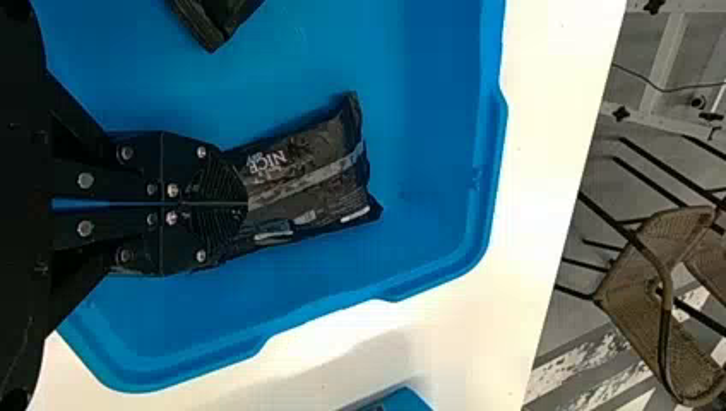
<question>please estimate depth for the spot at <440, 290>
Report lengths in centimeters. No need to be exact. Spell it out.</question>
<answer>Thirty-eight centimetres.</answer>
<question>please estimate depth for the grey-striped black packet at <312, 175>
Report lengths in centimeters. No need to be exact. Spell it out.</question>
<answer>Twenty-four centimetres.</answer>
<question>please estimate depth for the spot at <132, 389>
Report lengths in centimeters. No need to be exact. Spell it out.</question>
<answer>Nineteen centimetres.</answer>
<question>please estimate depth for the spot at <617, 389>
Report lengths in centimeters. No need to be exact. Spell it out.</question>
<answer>Three hundred twenty-two centimetres.</answer>
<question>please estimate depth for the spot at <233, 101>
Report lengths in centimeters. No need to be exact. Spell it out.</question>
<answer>Twenty-two centimetres.</answer>
